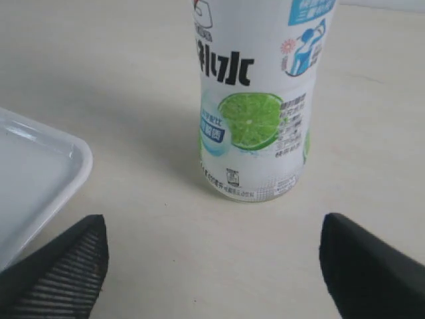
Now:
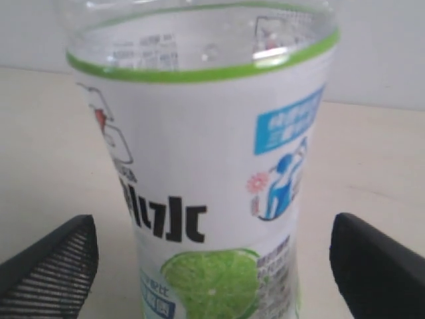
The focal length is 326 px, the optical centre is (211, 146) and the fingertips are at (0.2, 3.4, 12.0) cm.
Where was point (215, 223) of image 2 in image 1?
[258, 72]
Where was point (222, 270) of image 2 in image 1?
[257, 107]
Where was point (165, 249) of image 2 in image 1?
[223, 91]
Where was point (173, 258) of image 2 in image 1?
[228, 97]
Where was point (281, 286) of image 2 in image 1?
[295, 129]
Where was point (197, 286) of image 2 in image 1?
[240, 117]
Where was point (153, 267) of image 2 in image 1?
[213, 106]
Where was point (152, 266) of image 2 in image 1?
[212, 105]
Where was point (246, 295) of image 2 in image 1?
[270, 127]
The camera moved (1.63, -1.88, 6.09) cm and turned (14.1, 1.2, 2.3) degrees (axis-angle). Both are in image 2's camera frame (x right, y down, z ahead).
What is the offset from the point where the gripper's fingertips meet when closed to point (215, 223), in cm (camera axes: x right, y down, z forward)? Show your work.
Same point in image 1: (258, 72)
Lens distortion: small
Corrected for the turn = (258, 72) rotated by (-14.1, -1.2, -2.3) degrees = (249, 152)
Shift in y = 152 - 223 = -71 px
Pixels from centre = 152 - 146 = 6 px
Depth = (focal length × move down - pixels from centre × move ahead) / shift = (326 × (-1.88) - 6 × 6.09) / (-71) = (-612.88 - 36.54) / (-71) = -649.42 / (-71) = 9.1 cm
Right of the camera = (x - centre x) × depth / focal length = (215 - 211) × 9.1 / 326 = 0.1 cm
Down from the camera = (y - centre y) × depth / focal length = (223 - 146) × 9.1 / 326 = 2.1 cm
From the fingertips = (right, down, depth) - fingertips = (0.1, 2.1, 9.1) - (0.2, 3.4, 12.0) = (-0.1, -1.3, -2.9) cm
Between the fingers? no
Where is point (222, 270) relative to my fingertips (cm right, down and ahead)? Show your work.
Same point in image 1: (257, 107)
Lens distortion: small
Corrected for the turn = (257, 107) rotated by (-14.1, -1.2, -2.3) degrees = (250, 186)
Shift in y = 186 - 270 = -84 px
Pixels from centre = 186 - 146 = 40 px
Depth = (focal length × move down - pixels from centre × move ahead) / shift = (326 × (-1.88) - 40 × 6.09) / (-84) = (-612.88 - 243.6) / (-84) = -856.48 / (-84) = 10.2 cm
Right of the camera = (x - centre x) × depth / focal length = (222 - 211) × 10.2 / 326 = 0.3 cm
Down from the camera = (y - centre y) × depth / focal length = (270 - 146) × 10.2 / 326 = 3.9 cm
From the fingertips = (right, down, depth) - fingertips = (0.3, 3.9, 10.2) - (0.2, 3.4, 12.0) = (0.1, 0.5, -1.8) cm
Between the fingers? yes
